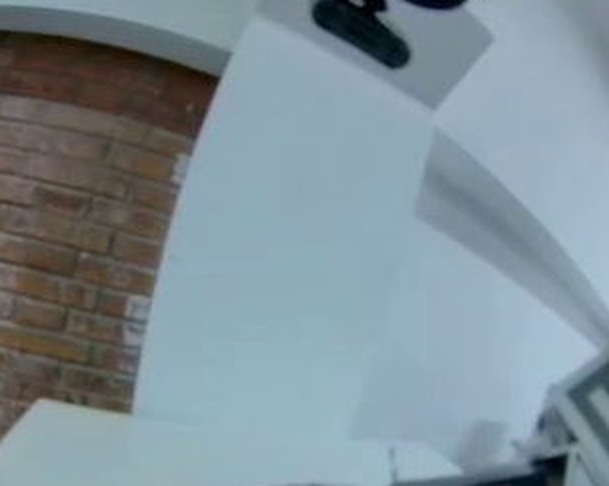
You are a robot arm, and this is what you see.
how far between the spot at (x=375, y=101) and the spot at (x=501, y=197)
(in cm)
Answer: 52
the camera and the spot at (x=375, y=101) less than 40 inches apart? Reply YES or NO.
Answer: YES
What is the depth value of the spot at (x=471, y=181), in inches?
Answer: 32
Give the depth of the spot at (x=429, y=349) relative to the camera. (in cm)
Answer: 85
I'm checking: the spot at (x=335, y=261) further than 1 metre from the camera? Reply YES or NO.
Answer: NO
